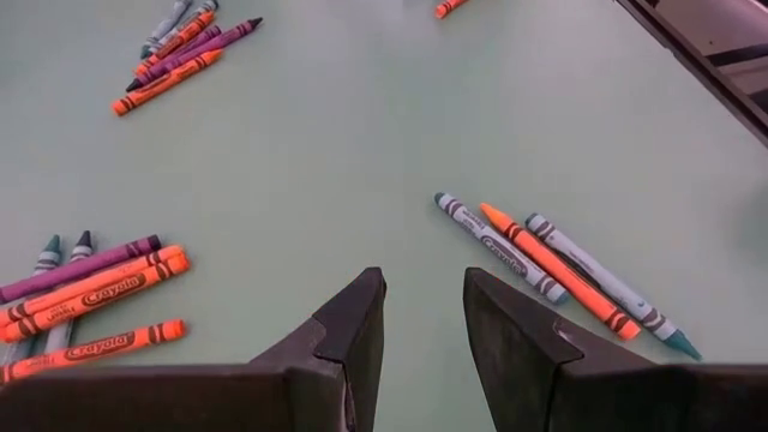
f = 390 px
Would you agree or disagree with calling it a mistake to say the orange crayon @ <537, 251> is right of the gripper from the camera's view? disagree
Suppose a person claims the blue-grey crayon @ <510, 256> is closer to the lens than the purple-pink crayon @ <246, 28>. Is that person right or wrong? right
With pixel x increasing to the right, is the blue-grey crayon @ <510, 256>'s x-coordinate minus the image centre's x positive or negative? positive
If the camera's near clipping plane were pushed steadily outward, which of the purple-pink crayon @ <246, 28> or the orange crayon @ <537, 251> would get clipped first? the orange crayon
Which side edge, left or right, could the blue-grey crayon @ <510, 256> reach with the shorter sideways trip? right
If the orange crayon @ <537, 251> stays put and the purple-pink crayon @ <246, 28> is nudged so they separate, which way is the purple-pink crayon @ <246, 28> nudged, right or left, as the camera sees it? left
